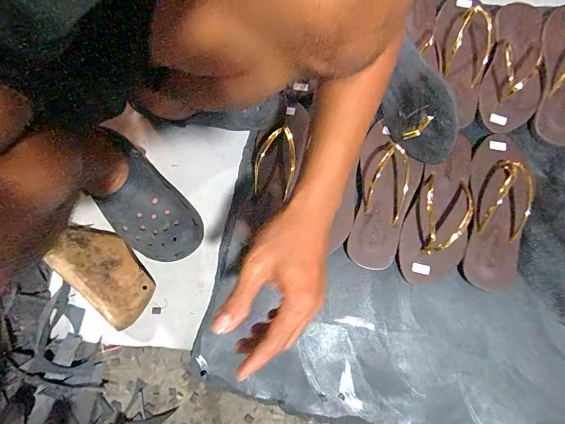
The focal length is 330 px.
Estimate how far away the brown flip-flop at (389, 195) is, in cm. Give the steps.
Edges: (382, 119), (359, 266)
True size ≈ 22.5 cm
Size in the image = √((382 - 359)² + (266 - 119)²) = 149 px
Depth = focal length · true size / size in the image = 330 · 22.5 / 149 = 49.8 cm
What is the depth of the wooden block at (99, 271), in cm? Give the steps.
Edges: (62, 231), (144, 310)
True size ≈ 16.4 cm
Size in the image = √((144 - 62)² + (310 - 231)²) = 114 px
Depth = focal length · true size / size in the image = 330 · 16.4 / 114 = 47.5 cm
